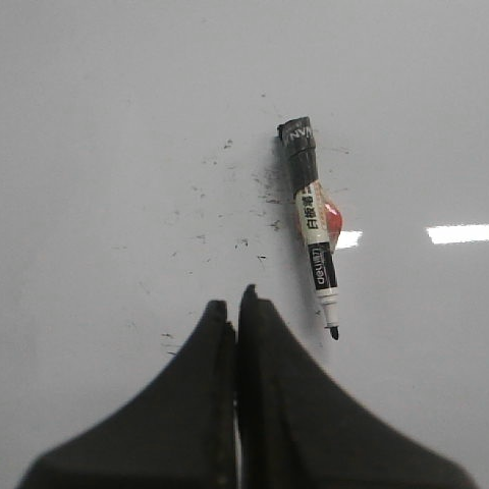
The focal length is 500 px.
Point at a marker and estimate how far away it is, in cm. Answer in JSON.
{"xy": [312, 229], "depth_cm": 30.3}
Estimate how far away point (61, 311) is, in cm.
33.7
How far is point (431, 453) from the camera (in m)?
0.063
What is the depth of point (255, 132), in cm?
34.0
